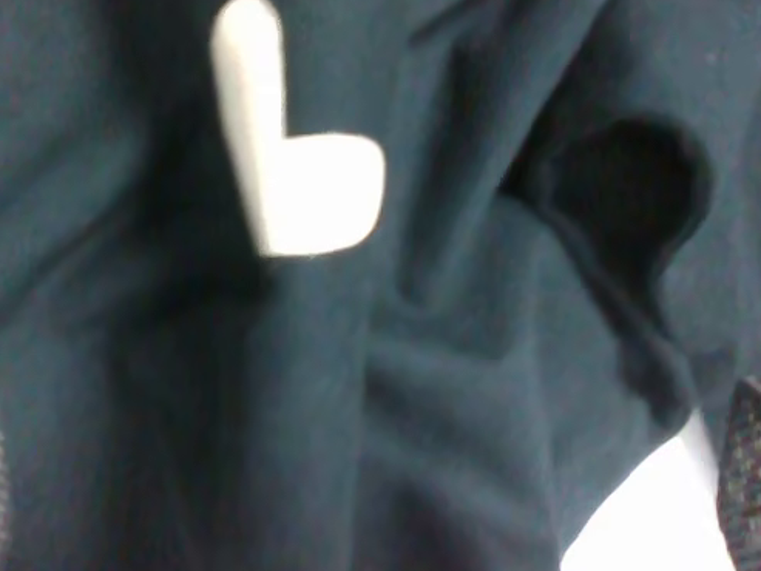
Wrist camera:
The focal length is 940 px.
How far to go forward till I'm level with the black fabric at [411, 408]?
61 mm
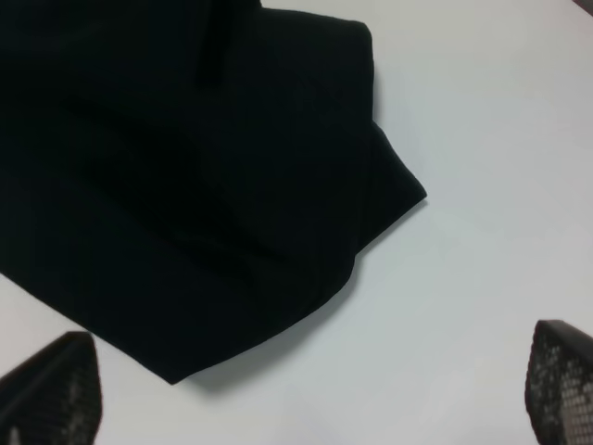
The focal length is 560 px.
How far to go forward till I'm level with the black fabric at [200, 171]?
189 mm
